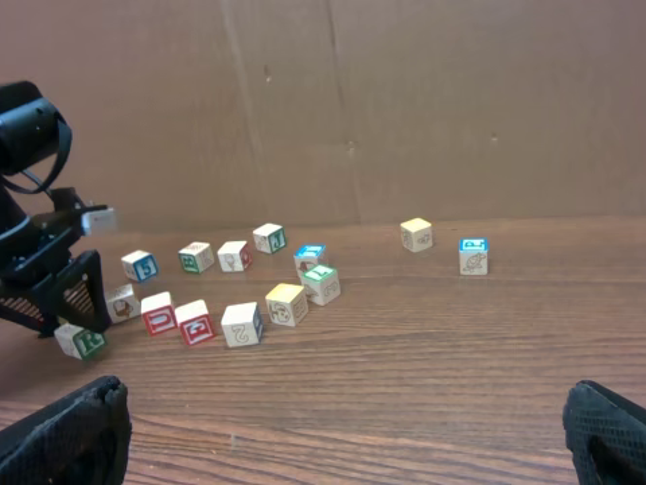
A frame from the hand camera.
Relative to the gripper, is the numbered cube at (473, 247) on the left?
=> Nope.
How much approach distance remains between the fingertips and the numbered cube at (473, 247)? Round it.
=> 36 cm.
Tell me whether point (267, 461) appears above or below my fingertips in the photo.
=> Below.
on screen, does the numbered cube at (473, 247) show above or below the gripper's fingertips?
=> Above.
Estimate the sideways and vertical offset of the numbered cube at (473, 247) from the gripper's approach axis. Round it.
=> 12 cm to the right, 13 cm down.
